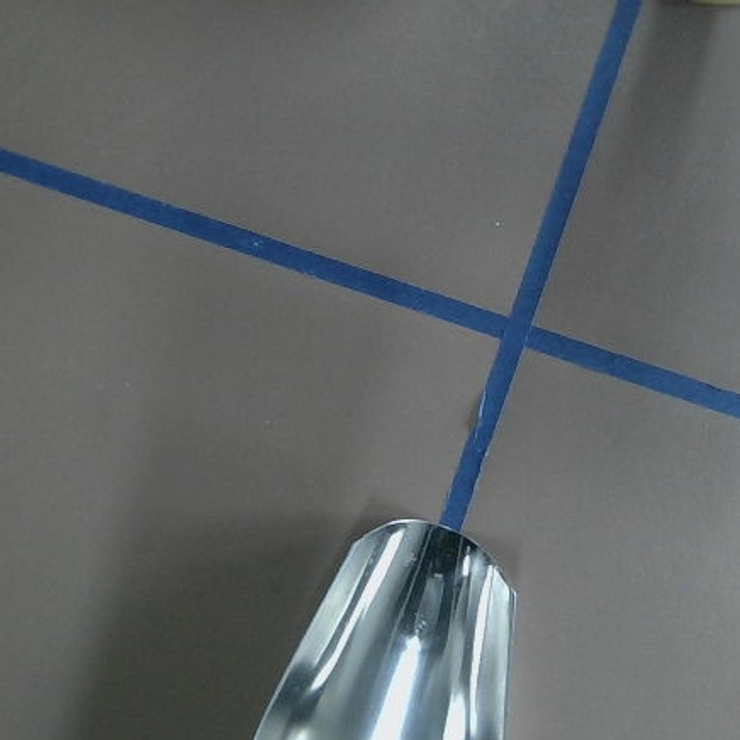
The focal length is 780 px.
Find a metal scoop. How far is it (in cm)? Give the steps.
Location: (382, 722)
Endpoints: (290, 663), (507, 682)
Apparent size = sqrt((507 - 290)^2 + (682 - 663)^2) = 218 px
True size ≈ 8.9 cm
Distance = focal length * true size / apparent size = 780 * 8.9 / 218 = 31.8 cm
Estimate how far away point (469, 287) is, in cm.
33.7
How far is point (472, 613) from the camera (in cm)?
32.4
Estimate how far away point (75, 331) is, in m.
0.338
